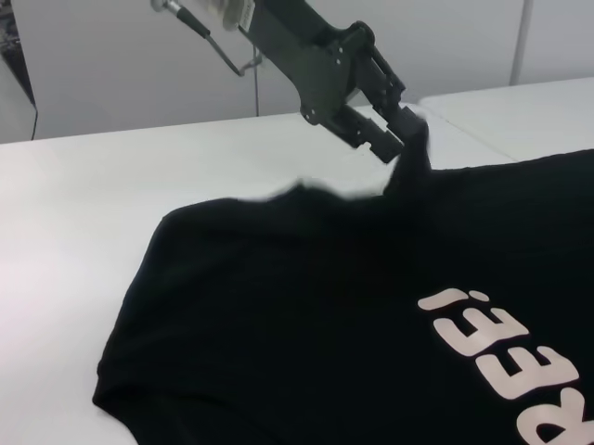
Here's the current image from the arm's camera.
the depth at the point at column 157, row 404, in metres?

Close to 0.310m.

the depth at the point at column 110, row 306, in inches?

Roughly 15.5in from the viewpoint.

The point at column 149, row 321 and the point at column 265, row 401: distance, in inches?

4.1in or so.

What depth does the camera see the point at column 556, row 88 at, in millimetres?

The depth is 827mm.

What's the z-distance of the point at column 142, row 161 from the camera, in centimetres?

Depth: 61.9cm.

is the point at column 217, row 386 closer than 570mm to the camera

Yes

